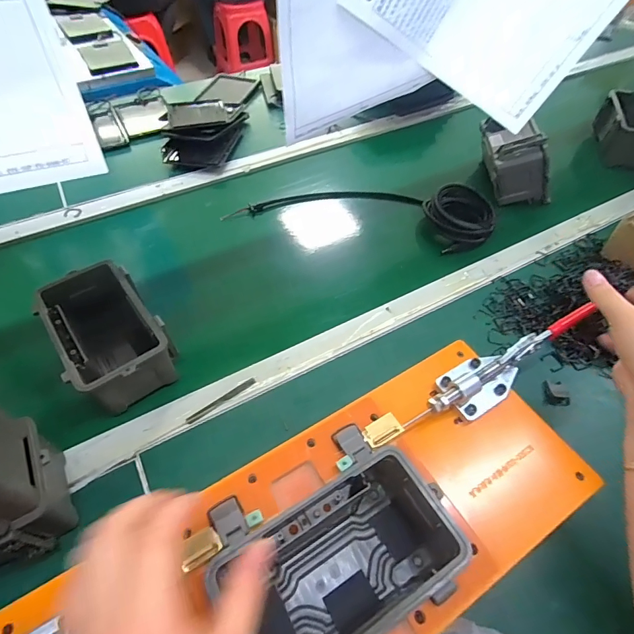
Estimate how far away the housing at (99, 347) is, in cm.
49.2
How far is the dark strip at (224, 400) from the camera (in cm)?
47.5
